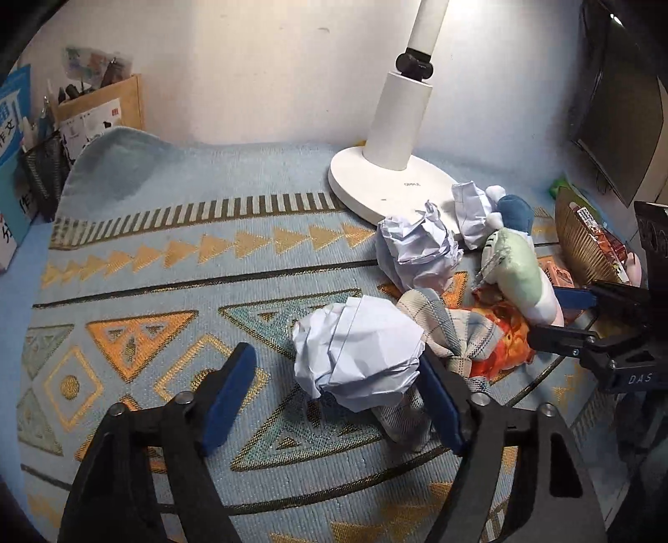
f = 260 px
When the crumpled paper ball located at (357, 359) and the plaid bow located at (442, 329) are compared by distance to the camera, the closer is the crumpled paper ball.
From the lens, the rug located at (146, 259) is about 15 cm away.
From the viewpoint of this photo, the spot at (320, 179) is 24 cm away.
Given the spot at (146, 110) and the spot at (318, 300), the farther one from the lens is the spot at (146, 110).
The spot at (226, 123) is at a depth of 23 cm.
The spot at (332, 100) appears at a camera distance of 25 cm.
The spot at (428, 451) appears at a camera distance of 10 cm.
